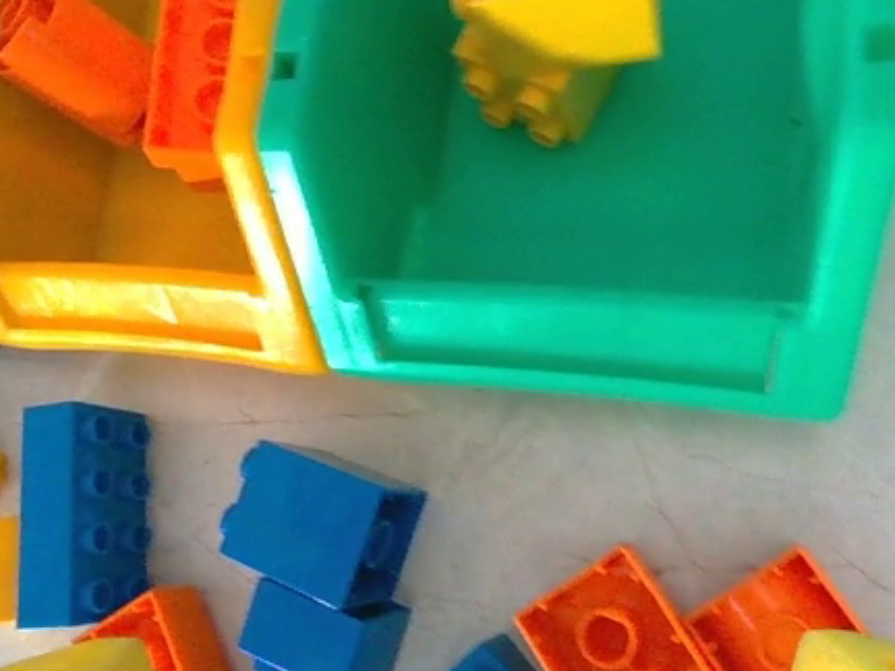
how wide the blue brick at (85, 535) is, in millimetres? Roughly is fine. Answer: Measured across, the blue brick at (85, 535) comes to 35 mm.
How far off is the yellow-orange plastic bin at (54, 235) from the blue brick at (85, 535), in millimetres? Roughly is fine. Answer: The straight-line distance between the blue brick at (85, 535) and the yellow-orange plastic bin at (54, 235) is 97 mm.
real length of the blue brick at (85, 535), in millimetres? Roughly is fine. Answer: The physical length of the blue brick at (85, 535) comes to roughly 63 mm.
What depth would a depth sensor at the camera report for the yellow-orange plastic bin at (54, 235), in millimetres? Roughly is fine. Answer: From the viewpoint of this photo, the yellow-orange plastic bin at (54, 235) is 259 mm away.
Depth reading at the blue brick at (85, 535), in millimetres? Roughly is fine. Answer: The camera depth at the blue brick at (85, 535) is 230 mm.
